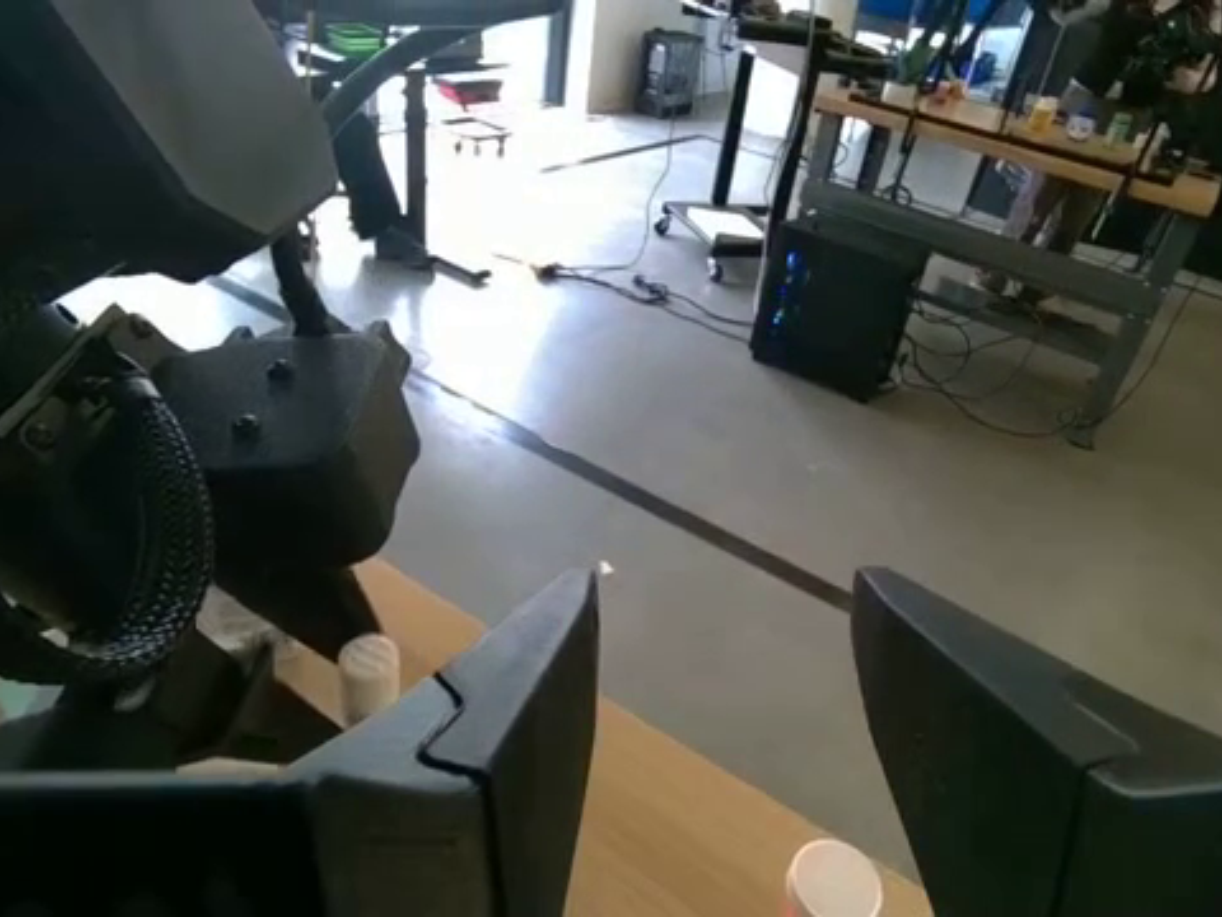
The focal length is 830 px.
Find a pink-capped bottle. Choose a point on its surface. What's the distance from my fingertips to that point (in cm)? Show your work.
Where the fingertips would meet: pixel (740, 599), depth ≈ 10.9 cm
Pink-capped bottle: pixel (831, 877), depth ≈ 23.5 cm
Ahead = object depth - fingertip depth = 23.5 - 10.9 = 12.6 cm
Right of the fingertips ≈ 3.9 cm
Down from the fingertips ≈ 10.2 cm
Total distance = √(ahead² + right² + down²) = √(12.6² + 3.9² + 10.2²) = 16.7 cm
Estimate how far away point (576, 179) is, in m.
4.275
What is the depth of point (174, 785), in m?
0.035
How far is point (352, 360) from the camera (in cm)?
20.1
